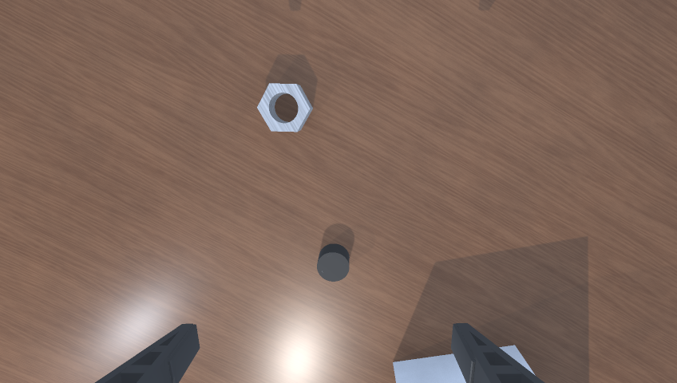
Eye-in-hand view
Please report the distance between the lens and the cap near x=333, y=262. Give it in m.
Approximately 0.25 metres.
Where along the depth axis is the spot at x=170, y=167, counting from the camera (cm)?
About 25 centimetres from the camera.
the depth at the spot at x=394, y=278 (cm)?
The depth is 27 centimetres.
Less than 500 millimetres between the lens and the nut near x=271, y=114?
yep
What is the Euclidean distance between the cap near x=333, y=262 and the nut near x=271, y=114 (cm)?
I get 12 centimetres.
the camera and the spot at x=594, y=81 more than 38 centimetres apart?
nope
